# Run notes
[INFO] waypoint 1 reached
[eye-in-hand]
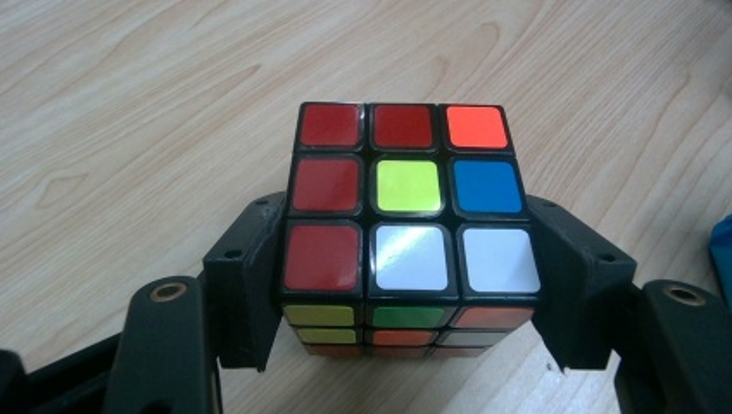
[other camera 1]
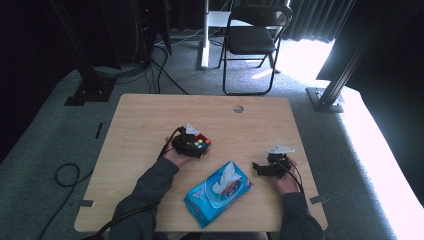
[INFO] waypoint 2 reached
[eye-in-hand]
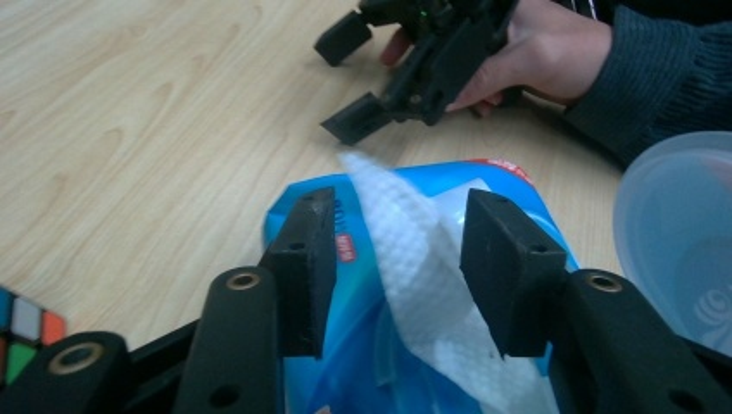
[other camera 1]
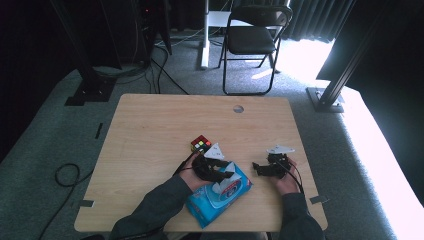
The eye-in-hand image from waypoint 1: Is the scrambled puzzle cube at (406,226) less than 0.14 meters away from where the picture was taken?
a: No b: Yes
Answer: b
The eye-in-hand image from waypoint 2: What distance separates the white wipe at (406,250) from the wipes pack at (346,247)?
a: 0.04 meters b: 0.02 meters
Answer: a
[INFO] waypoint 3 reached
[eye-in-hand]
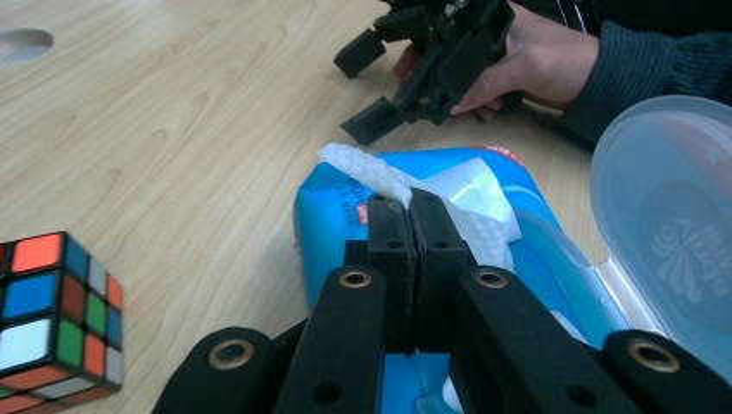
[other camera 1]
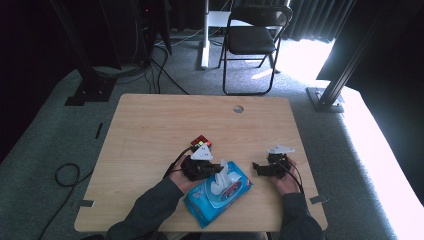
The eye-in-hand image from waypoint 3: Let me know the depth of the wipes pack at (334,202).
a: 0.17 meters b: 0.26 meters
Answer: a
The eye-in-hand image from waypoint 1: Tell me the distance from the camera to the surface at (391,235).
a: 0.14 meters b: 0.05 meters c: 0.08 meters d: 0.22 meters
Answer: c
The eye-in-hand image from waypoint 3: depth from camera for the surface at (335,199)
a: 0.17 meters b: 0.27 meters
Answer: a
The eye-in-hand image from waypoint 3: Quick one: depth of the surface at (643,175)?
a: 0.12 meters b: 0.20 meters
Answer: a
